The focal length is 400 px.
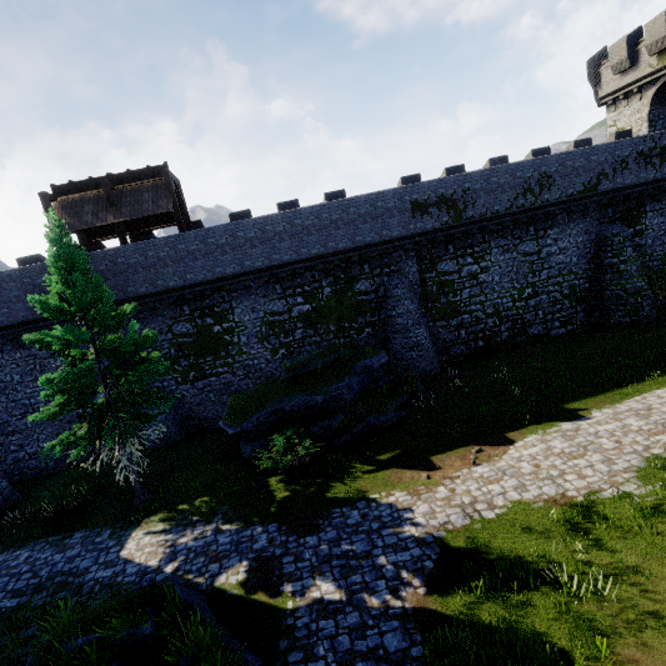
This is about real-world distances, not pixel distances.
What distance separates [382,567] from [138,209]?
62.8ft

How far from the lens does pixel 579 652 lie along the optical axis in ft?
23.0

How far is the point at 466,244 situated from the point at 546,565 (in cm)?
1764

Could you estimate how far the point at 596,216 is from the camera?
2418 centimetres

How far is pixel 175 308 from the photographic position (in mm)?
20774

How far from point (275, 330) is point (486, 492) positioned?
13.7 metres

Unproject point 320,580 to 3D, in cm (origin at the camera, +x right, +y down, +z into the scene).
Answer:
(-32, 606, 965)

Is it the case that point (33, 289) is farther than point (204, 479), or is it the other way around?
point (33, 289)

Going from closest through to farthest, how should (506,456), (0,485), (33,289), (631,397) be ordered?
1. (506,456)
2. (631,397)
3. (0,485)
4. (33,289)

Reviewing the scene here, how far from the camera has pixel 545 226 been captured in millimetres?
23742

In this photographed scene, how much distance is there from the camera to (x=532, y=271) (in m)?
24.1

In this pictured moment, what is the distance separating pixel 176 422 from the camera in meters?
21.5

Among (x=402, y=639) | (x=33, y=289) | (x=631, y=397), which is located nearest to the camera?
(x=402, y=639)

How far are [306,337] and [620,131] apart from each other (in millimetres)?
25262

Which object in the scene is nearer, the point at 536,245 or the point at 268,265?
the point at 268,265

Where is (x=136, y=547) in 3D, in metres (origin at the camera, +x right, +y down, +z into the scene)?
(-6.24, 6.82, 12.34)

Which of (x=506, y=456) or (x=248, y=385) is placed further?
(x=248, y=385)

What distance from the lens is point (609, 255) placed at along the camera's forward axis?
2396cm

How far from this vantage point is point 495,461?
43.5ft

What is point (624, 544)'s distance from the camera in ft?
29.5

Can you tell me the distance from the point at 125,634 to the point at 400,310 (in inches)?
711

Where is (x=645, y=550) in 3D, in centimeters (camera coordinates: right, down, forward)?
(666, 465, 869)

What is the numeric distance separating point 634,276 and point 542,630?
22435 millimetres
